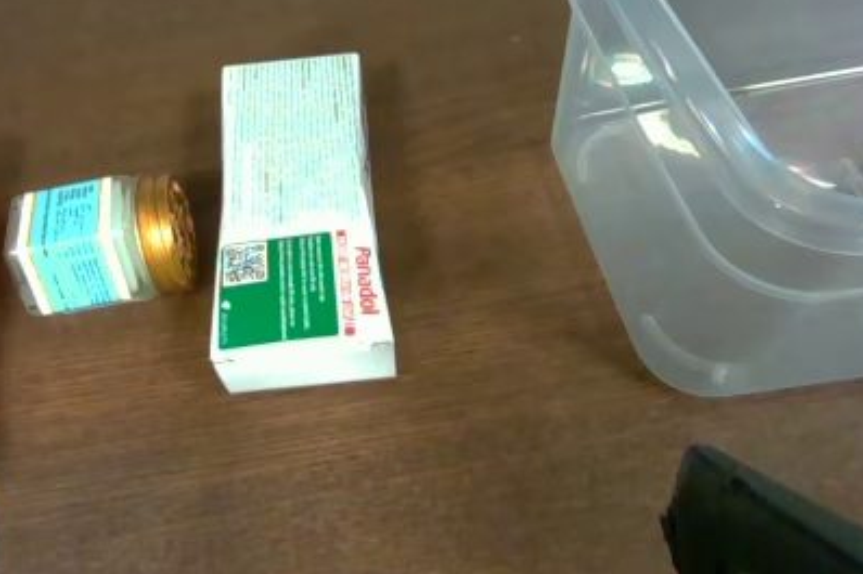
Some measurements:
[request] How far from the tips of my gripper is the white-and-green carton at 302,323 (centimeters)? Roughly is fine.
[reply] About 10 centimeters straight-line.
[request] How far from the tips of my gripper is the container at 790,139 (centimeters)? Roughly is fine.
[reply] About 24 centimeters straight-line.
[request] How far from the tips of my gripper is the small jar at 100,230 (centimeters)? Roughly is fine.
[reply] About 14 centimeters straight-line.
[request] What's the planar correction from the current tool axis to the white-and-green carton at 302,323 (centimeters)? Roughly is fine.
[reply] It's 1 centimeter left and 4 centimeters down in the gripper's frame.
